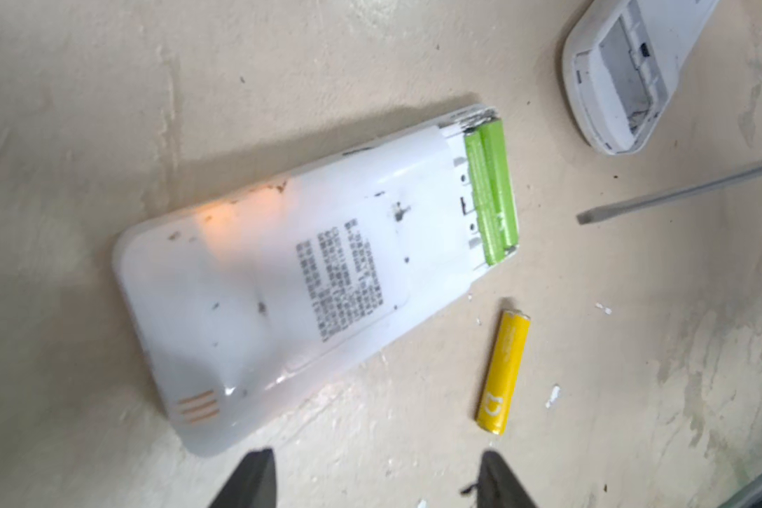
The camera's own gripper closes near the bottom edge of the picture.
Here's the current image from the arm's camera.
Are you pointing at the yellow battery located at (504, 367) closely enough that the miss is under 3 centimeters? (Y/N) N
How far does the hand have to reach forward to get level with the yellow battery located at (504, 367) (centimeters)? 7.2
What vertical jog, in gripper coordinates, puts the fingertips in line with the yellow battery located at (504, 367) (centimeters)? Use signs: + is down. 4.3
